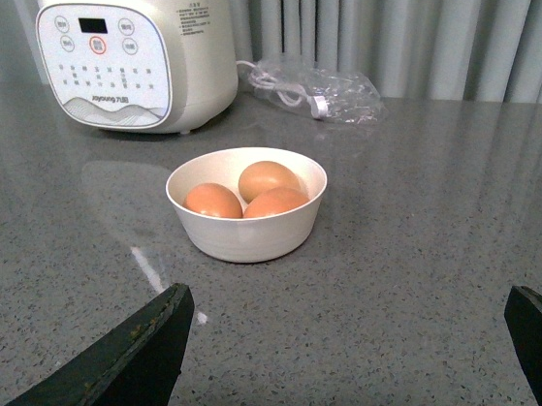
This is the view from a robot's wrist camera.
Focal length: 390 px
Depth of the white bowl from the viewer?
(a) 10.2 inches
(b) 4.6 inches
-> a
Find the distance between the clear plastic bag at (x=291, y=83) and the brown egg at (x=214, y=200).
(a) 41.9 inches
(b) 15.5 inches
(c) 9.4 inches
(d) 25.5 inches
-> b
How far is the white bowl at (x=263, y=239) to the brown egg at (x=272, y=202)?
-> 1.1 inches
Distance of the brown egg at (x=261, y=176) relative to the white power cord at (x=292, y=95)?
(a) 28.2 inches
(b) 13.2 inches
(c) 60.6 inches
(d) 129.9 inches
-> b
